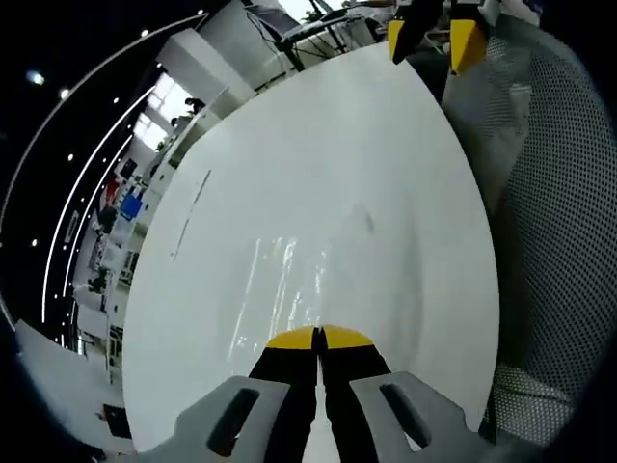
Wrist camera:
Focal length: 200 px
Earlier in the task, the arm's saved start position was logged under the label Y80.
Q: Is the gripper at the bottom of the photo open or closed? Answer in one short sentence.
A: The gripper is closed, with its two fingertips touching.
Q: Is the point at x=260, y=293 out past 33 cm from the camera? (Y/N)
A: N
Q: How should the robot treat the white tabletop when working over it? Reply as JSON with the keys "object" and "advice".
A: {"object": "white tabletop", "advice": "Approach slowly from above and avoid pressing or dragging the fingertips across the surface."}
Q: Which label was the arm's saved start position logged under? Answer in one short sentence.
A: The arm's saved start position was logged under the label Y80.
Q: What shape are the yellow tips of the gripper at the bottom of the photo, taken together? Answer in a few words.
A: A rounded, dome-like shape
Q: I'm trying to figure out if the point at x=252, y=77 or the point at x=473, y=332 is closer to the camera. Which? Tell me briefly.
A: The point at x=473, y=332 is nearer the lens.
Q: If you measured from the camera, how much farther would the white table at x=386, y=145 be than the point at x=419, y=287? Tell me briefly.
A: Roughly 8.4 cm farther from the camera.
